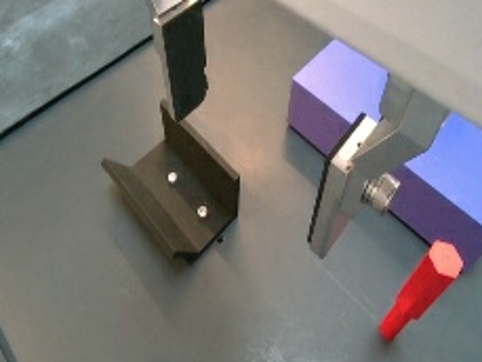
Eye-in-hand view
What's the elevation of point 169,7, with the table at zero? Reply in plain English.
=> It's 8.3 inches up.
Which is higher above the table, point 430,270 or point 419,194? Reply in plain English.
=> Point 430,270 is higher.
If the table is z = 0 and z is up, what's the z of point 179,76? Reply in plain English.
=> It's 7.3 inches up.
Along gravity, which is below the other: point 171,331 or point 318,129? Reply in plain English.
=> It's point 171,331.
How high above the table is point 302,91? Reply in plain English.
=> Its height is 1.9 inches.
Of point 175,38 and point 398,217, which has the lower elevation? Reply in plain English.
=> Point 398,217 is lower.
